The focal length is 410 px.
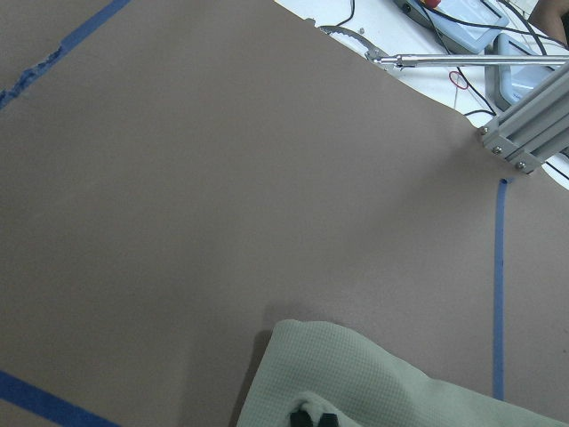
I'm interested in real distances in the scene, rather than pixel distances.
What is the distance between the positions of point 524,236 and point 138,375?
37.4 centimetres

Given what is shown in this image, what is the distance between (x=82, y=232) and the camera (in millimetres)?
243

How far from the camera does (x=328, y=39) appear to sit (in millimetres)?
435

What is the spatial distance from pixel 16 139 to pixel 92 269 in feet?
0.320

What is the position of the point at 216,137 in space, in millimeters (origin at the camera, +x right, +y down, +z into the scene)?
(-52, -60, 316)

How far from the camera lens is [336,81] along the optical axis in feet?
1.336

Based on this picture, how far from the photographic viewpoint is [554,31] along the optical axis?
1205 millimetres

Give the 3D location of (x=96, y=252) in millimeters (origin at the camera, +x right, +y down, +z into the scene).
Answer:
(-110, 21, 241)

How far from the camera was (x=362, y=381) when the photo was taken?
24.3 centimetres

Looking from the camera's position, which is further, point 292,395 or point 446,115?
point 446,115

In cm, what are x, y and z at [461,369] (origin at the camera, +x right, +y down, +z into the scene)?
(13.0, 11.3, 30.3)

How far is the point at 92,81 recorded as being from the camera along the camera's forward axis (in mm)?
296

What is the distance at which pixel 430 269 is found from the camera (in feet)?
1.108

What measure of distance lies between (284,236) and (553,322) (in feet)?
0.861

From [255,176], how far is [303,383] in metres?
0.151

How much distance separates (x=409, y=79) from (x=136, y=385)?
605mm

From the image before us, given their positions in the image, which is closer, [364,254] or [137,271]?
[137,271]

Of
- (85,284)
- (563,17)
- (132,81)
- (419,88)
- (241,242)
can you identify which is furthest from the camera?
(563,17)

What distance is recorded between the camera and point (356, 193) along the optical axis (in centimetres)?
34.6

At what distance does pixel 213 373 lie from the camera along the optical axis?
0.234 meters

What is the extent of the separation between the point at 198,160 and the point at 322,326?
14.5 cm

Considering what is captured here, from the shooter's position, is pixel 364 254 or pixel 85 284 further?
pixel 364 254

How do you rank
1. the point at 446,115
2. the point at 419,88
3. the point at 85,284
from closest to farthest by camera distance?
the point at 85,284 < the point at 446,115 < the point at 419,88
